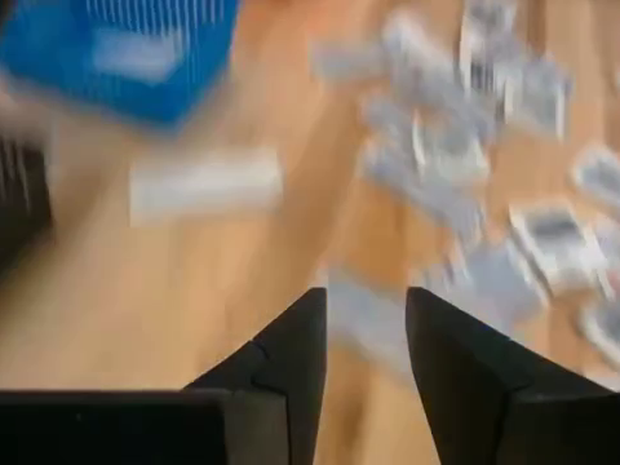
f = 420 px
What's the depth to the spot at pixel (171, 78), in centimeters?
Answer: Around 24.3 centimeters.
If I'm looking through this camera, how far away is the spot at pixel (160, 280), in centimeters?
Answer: Around 22.5 centimeters.
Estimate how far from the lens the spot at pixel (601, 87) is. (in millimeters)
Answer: Around 363 millimeters.
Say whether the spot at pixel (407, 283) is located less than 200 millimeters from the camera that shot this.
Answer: No.
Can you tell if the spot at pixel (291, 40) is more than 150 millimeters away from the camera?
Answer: Yes.
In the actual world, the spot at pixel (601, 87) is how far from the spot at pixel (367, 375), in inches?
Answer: Around 13.6 inches.
